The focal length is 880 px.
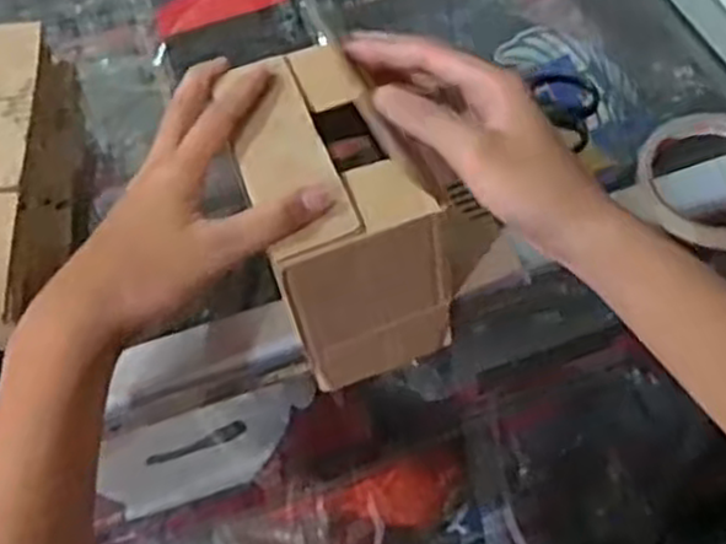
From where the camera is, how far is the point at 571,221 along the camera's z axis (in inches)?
14.88

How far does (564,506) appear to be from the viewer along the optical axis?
1.109 m

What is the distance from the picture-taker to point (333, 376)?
47.1cm

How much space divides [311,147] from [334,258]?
6.1 cm

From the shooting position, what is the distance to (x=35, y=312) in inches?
14.81

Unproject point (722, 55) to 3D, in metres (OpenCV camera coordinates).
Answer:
(0.234, -0.140, 0.543)

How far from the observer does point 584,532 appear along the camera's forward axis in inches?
43.49

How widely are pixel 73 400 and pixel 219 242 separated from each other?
0.085m

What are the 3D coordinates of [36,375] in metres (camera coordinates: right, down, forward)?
(-0.127, 0.038, 0.361)

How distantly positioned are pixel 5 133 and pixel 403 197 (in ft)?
0.754

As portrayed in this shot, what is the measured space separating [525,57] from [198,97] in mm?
294

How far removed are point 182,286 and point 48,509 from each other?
9.7cm

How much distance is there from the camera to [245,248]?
0.386 metres

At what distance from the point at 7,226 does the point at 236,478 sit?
220mm

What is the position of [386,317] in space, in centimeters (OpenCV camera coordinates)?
(1.3, 2.1, 45.4)

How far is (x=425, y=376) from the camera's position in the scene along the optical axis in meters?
0.569

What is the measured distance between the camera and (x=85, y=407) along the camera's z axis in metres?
0.369

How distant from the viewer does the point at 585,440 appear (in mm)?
1108
